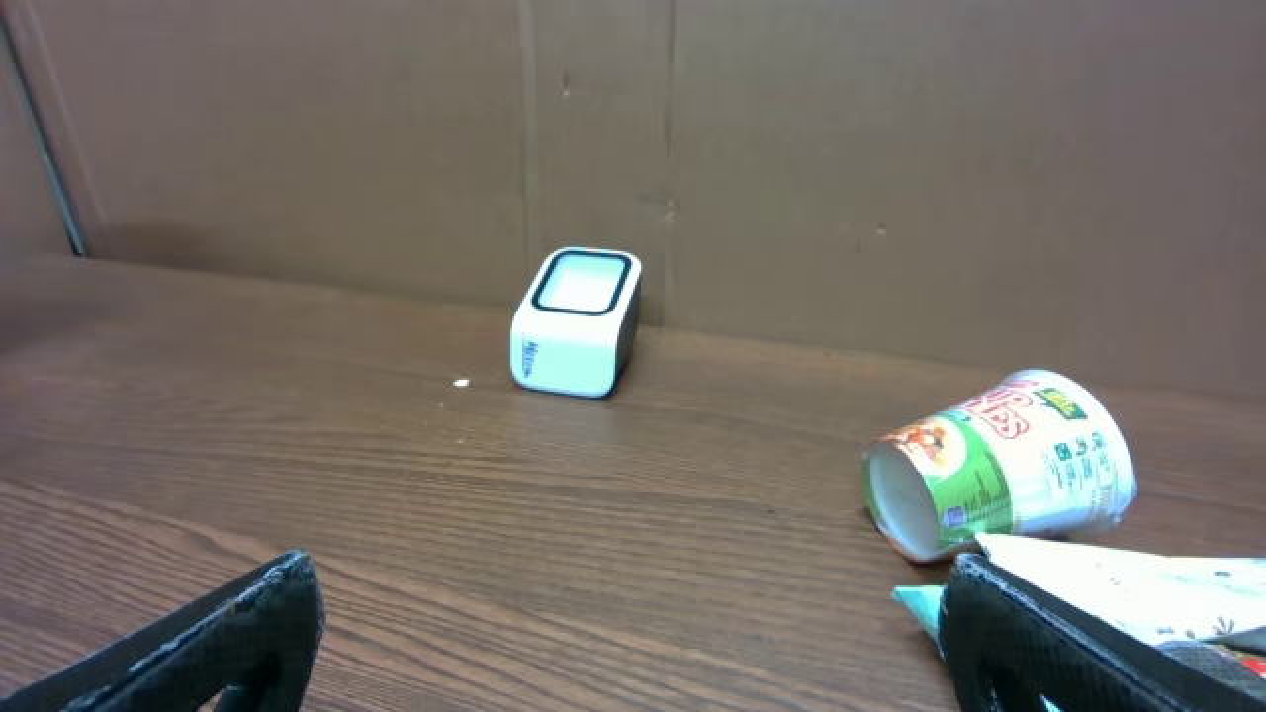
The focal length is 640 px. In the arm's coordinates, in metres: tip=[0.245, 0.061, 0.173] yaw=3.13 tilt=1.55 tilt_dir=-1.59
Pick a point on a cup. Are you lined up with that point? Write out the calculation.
Cup: at (1009, 465)
Spot straight below the gripper: below the picture
Error right in the picture ≈ 0.198 m
Error up in the picture ≈ 0.201 m
Picture right, in the arm's axes = (cos(yaw), sin(yaw)) = (cos(3.13), sin(3.13)) = (-1.000, 0.012)
Picture up, in the arm's axes = (-sin(yaw), cos(yaw)) = (-0.012, -1.000)
Move = error right × picture right + error up × picture up = 0.198 × (-1.000, 0.012) + 0.201 × (-0.012, -1.000) = (-0.200, -0.199) m
Target = tip + move = (0.245, 0.061) + (-0.200, -0.199) = (0.045, -0.138) m
Length of the move = √((-0.200)² + (-0.199)²) = 0.282 m
Lined up (within 0.02 m)? 0.282 ≥ 0.02, so no
